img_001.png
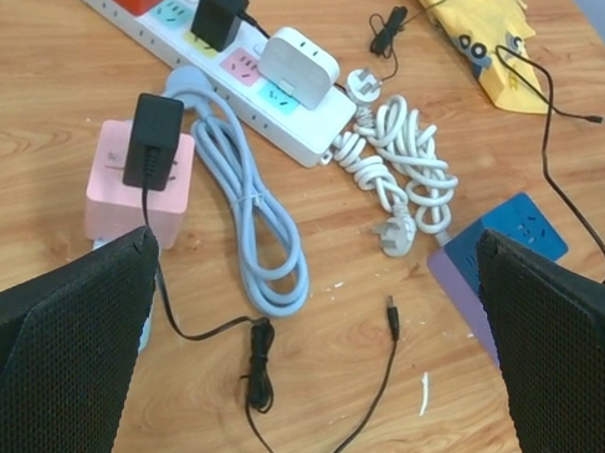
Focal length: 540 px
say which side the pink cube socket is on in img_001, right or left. Left.
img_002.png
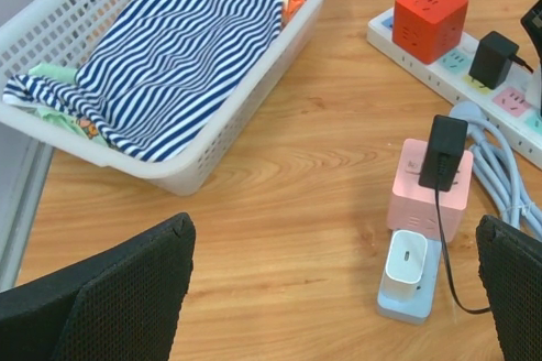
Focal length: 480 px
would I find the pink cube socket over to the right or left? Right.
